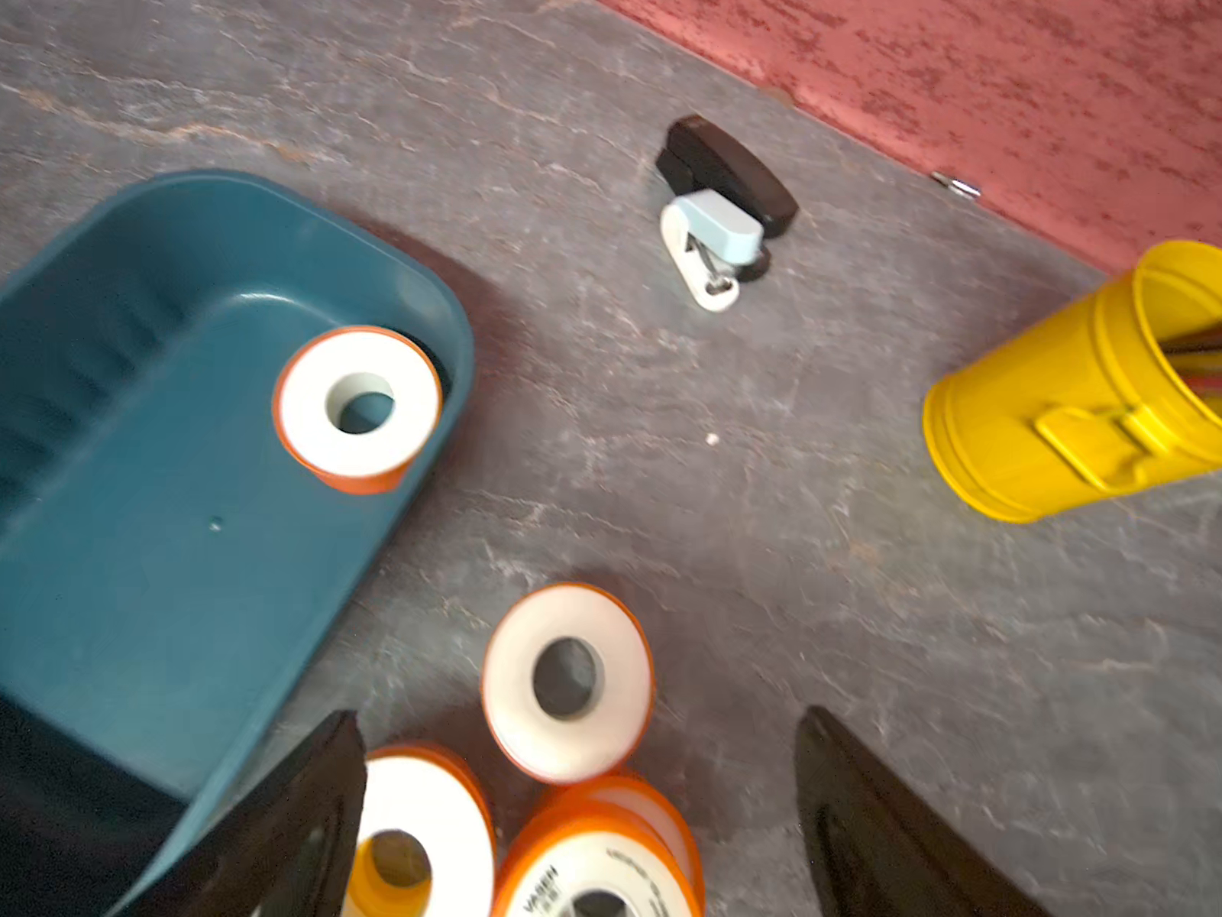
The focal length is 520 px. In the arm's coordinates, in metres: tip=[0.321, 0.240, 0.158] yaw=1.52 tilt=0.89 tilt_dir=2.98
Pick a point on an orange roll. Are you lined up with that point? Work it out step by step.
Orange roll: at (567, 682)
Where the gripper would land if it went straight down: (533, 716)
Offset right in the picture ≈ 0.016 m
Offset up in the picture ≈ 0.013 m
Picture right, in the arm's axes = (cos(yaw), sin(yaw)) = (cos(1.52), sin(1.52)) = (0.051, 0.999)
Picture up, in the arm's axes = (-sin(yaw), cos(yaw)) = (-0.999, 0.051)
Move = offset right × picture right + offset up × picture up = 0.016 × (0.051, 0.999) + 0.013 × (-0.999, 0.051) = (-0.012, 0.017) m
Target = tip + move = (0.321, 0.240) + (-0.012, 0.017) = (0.309, 0.257) m
Length of the move = √((-0.012)² + 0.017²) = 0.021 m
Lined up (within 0.02 m)? 0.021 ≥ 0.02, so no
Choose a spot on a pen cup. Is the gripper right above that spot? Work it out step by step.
Pen cup: at (1063, 398)
Where the gripper would land if it went straight down: (533, 716)
Offset right in the picture ≈ 0.236 m
Offset up in the picture ≈ 0.125 m
Picture right, in the arm's axes = (cos(yaw), sin(yaw)) = (cos(1.52), sin(1.52)) = (0.051, 0.999)
Picture up, in the arm's axes = (-sin(yaw), cos(yaw)) = (-0.999, 0.051)
Move = offset right × picture right + offset up × picture up = 0.236 × (0.051, 0.999) + 0.125 × (-0.999, 0.051) = (-0.113, 0.242) m
Target = tip + move = (0.321, 0.240) + (-0.113, 0.242) = (0.208, 0.482) m
Length of the move = √((-0.113)² + 0.242²) = 0.267 m
Lined up (within 0.02 m)? 0.267 ≥ 0.02, so no
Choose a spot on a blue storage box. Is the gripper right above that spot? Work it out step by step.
Blue storage box: at (85, 556)
Where the gripper would land if it went straight down: (533, 716)
Offset right in the picture ≈ -0.189 m
Offset up in the picture ≈ 0.055 m
Picture right, in the arm's axes = (cos(yaw), sin(yaw)) = (cos(1.52), sin(1.52)) = (0.051, 0.999)
Picture up, in the arm's axes = (-sin(yaw), cos(yaw)) = (-0.999, 0.051)
Move = offset right × picture right + offset up × picture up = -0.189 × (0.051, 0.999) + 0.055 × (-0.999, 0.051) = (-0.065, -0.186) m
Target = tip + move = (0.321, 0.240) + (-0.065, -0.186) = (0.256, 0.054) m
Length of the move = √((-0.065)² + (-0.186)²) = 0.197 m
Lined up (within 0.02 m)? 0.197 ≥ 0.02, so no
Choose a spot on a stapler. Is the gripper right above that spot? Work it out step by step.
Stapler: at (721, 207)
Where the gripper would land if it went straight down: (533, 716)
Offset right in the picture ≈ 0.097 m
Offset up in the picture ≈ 0.245 m
Picture right, in the arm's axes = (cos(yaw), sin(yaw)) = (cos(1.52), sin(1.52)) = (0.051, 0.999)
Picture up, in the arm's axes = (-sin(yaw), cos(yaw)) = (-0.999, 0.051)
Move = offset right × picture right + offset up × picture up = 0.097 × (0.051, 0.999) + 0.245 × (-0.999, 0.051) = (-0.240, 0.109) m
Target = tip + move = (0.321, 0.240) + (-0.240, 0.109) = (0.081, 0.349) m
Length of the move = √((-0.240)² + 0.109²) = 0.264 m
Lined up (within 0.02 m)? 0.264 ≥ 0.02, so no
